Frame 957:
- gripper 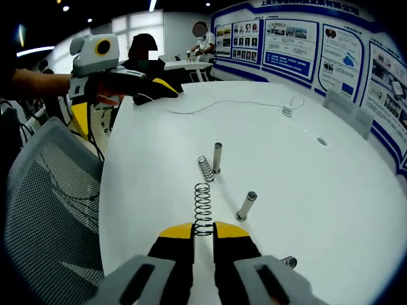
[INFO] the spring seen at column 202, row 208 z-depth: 191 millimeters
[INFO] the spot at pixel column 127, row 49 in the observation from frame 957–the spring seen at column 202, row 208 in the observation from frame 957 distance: 4776 millimeters
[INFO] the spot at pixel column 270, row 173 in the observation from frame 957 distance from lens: 248 millimeters
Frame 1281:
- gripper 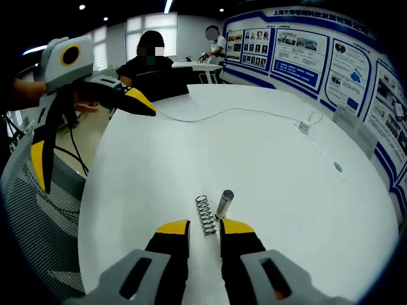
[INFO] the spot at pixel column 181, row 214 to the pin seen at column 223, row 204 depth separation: 33 millimeters
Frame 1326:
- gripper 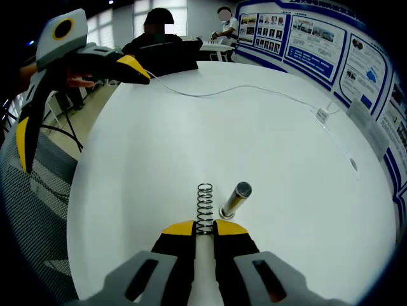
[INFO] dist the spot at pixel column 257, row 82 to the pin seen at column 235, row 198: 437 millimeters
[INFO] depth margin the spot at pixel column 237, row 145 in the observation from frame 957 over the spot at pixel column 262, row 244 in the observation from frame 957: 160 millimeters
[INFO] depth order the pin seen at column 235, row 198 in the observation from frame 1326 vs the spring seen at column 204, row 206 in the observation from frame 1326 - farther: the spring
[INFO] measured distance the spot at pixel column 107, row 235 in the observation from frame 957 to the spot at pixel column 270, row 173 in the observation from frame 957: 300 millimeters
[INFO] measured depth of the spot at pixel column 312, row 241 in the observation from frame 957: 137 millimeters
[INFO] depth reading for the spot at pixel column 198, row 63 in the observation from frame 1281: 2063 millimeters
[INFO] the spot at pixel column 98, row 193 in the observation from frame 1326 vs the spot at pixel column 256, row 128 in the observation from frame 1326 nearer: the spot at pixel column 98, row 193 in the observation from frame 1326
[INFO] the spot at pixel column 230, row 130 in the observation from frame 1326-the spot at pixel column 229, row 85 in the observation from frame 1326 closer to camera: the spot at pixel column 230, row 130 in the observation from frame 1326
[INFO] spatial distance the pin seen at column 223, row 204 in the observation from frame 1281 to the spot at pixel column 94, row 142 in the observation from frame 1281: 2140 millimeters
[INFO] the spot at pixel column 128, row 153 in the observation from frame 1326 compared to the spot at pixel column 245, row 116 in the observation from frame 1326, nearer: the spot at pixel column 128, row 153 in the observation from frame 1326
